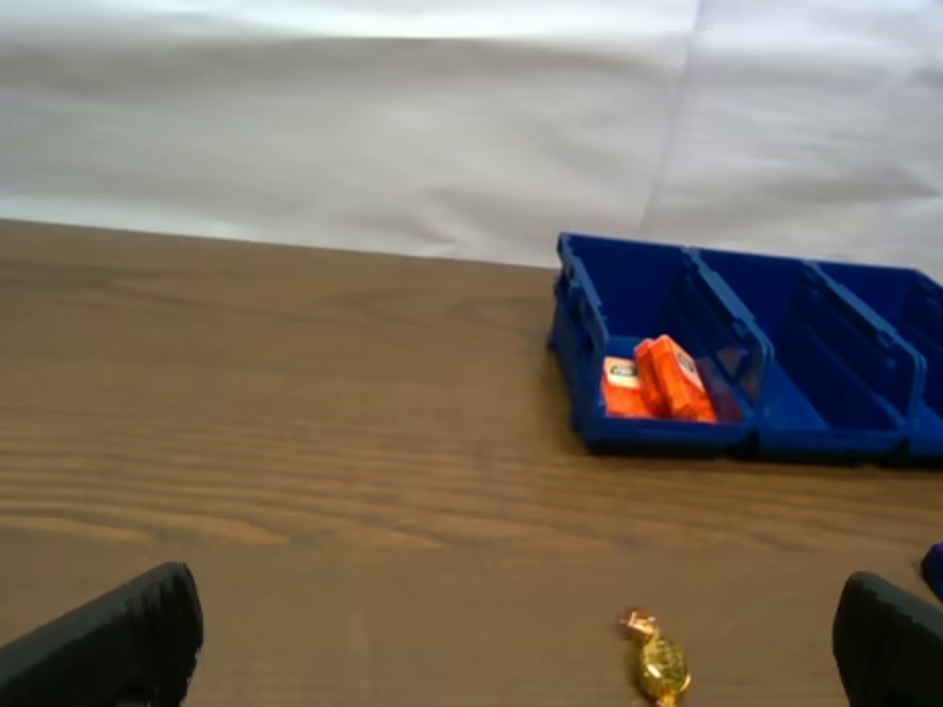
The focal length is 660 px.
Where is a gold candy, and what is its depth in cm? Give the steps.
Location: (661, 661)
Endpoints: (636, 678), (685, 664)
Span in the image = √((685 - 636)² + (678 - 664)²) = 51 px
Real span ≈ 2.2 cm
Distance from the camera = focal length · real span / span in the image = 660 · 2.2 / 51 = 28.5 cm
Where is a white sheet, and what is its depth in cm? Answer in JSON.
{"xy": [931, 135], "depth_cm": 58.5}
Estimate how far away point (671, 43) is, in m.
0.519
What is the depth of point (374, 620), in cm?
28.1
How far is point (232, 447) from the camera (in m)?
0.361
